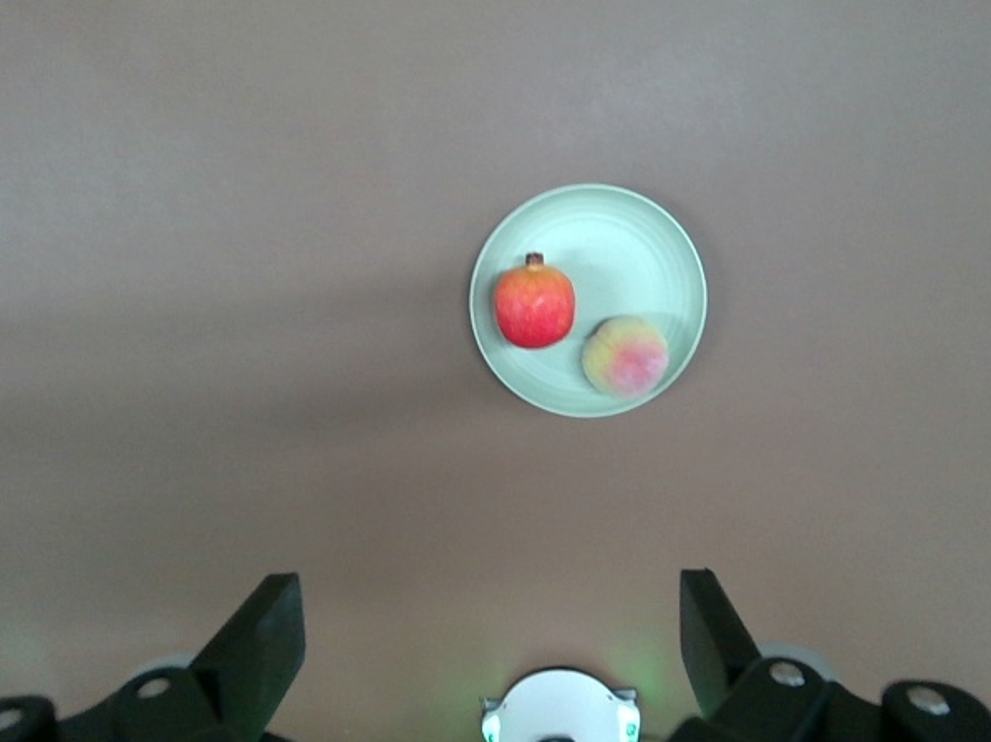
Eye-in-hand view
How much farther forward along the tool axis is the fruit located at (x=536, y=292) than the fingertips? 39.9 centimetres
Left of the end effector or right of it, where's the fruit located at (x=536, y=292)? right
